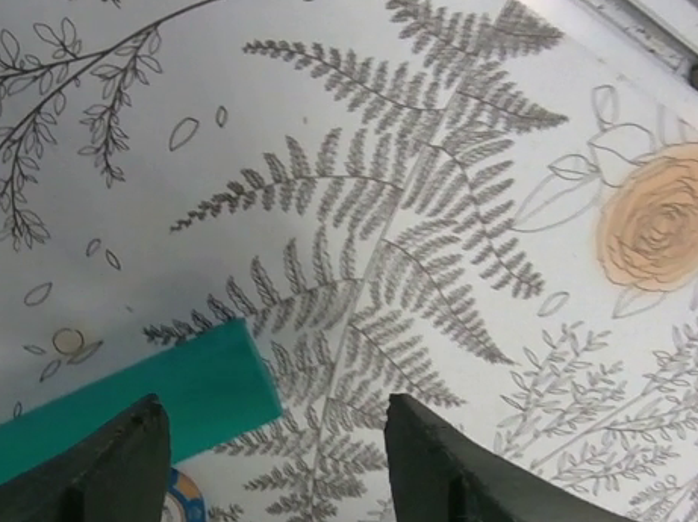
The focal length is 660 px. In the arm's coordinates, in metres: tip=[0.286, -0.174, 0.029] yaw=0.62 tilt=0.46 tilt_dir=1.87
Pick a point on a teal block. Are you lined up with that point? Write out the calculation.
Teal block: pixel (209, 382)
Spot straight below the gripper: (269, 383)
Gap right in the image ≈ -0.015 m
Gap up in the image ≈ 0.001 m
Image right, in the arm's axes = (cos(yaw), sin(yaw)) = (cos(0.62), sin(0.62)) = (0.814, 0.581)
Image up, in the arm's axes = (-sin(yaw), cos(yaw)) = (-0.581, 0.814)
Move = gap right * image right + gap up * image up = -0.015 * (0.814, 0.581) + 0.001 * (-0.581, 0.814) = (-0.013, -0.008) m
Goal = tip + move = (0.286, -0.174) + (-0.013, -0.008) = (0.273, -0.182) m
Distance to move = sqrt((-0.013)^2 + (-0.008)^2) = 0.015 m
Lined up (within 0.02 m)? 0.015 < 0.02, so yes
